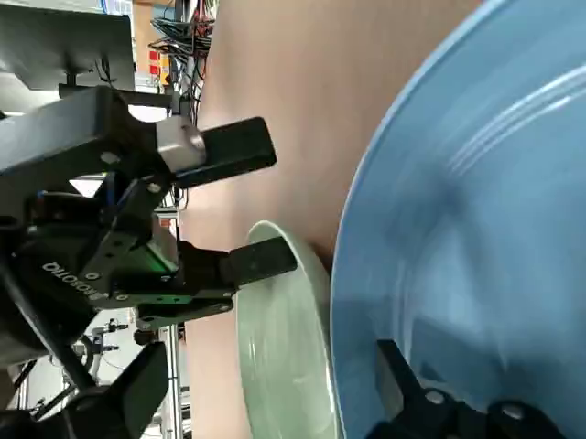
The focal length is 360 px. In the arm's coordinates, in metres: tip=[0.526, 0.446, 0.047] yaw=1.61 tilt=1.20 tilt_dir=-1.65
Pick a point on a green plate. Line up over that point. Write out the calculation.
Green plate: at (281, 310)
Going straight down, the gripper lands at: (373, 330)
Gap right in the picture ≈ -0.126 m
Gap up in the picture ≈ -0.020 m (as if seen from straight overhead; perspective puts the point's pixel above the landing spot)
Picture right, in the arm's axes = (cos(yaw), sin(yaw)) = (cos(1.61), sin(1.61)) = (-0.039, 0.999)
Picture up, in the arm's axes = (-sin(yaw), cos(yaw)) = (-0.999, -0.039)
Move = gap right * picture right + gap up * picture up = -0.126 * (-0.039, 0.999) + (-0.020) * (-0.999, -0.039) = (0.025, -0.125) m
Goal = tip + move = (0.526, 0.446) + (0.025, -0.125) = (0.551, 0.321) m
Distance to move = sqrt(0.025^2 + (-0.125)^2) = 0.127 m
Already lined up (within 0.02 m)? 0.127 >= 0.02, so no
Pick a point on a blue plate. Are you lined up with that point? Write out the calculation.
Blue plate: at (461, 264)
Going straight down, the gripper lands at: (373, 330)
Gap right in the picture ≈ 0.055 m
Gap up in the picture ≈ 0.039 m
Picture right, in the arm's axes = (cos(yaw), sin(yaw)) = (cos(1.61), sin(1.61)) = (-0.039, 0.999)
Picture up, in the arm's axes = (-sin(yaw), cos(yaw)) = (-0.999, -0.039)
Move = gap right * picture right + gap up * picture up = 0.055 * (-0.039, 0.999) + 0.039 * (-0.999, -0.039) = (-0.041, 0.053) m
Goal = tip + move = (0.526, 0.446) + (-0.041, 0.053) = (0.485, 0.499) m
Distance to move = sqrt((-0.041)^2 + 0.053^2) = 0.067 m
Lined up (within 0.02 m)? 0.067 >= 0.02, so no
